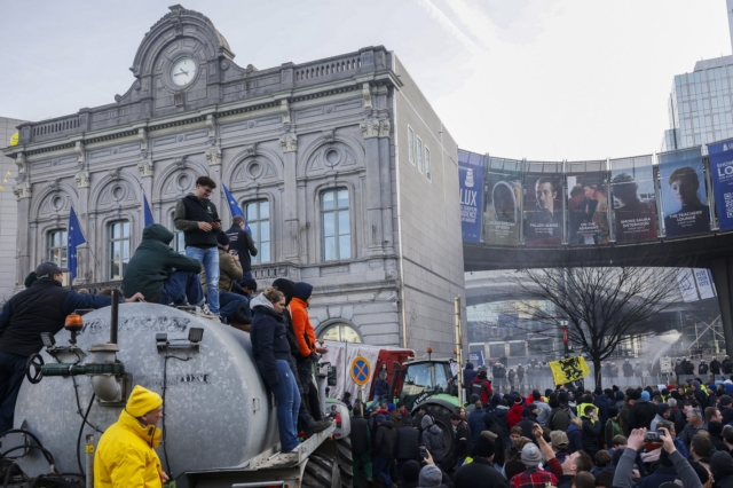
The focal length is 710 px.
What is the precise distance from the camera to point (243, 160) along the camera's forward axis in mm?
32406

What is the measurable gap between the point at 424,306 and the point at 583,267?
8.69 m

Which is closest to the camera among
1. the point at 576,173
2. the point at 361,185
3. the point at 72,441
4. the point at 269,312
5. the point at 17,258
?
the point at 72,441

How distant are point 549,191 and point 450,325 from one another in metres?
15.5

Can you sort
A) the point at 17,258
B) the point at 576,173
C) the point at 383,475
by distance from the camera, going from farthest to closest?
the point at 576,173
the point at 17,258
the point at 383,475

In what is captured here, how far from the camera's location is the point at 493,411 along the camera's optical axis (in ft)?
47.6

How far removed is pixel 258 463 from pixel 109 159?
32.8 metres

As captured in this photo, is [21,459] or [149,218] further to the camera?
[149,218]

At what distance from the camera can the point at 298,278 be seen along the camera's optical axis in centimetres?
3044

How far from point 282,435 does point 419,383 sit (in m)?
14.8

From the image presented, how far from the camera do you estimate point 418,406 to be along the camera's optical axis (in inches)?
682

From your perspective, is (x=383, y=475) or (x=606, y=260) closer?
(x=383, y=475)

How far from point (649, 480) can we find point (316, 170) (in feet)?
84.8

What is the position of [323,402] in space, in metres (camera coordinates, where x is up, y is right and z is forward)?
(-1.97, -0.53, 8.81)

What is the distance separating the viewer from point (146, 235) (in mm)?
6590

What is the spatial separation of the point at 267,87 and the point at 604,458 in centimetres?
2714

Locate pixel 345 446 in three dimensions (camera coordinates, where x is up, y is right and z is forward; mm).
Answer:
(-2809, -294, 9852)

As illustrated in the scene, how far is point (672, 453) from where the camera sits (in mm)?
4773

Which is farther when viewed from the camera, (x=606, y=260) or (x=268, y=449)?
(x=606, y=260)

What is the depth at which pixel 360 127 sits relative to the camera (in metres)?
30.2

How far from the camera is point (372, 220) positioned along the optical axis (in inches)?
1164

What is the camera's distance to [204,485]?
500cm

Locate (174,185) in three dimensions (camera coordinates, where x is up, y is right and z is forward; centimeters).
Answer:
(280, -912, 3369)
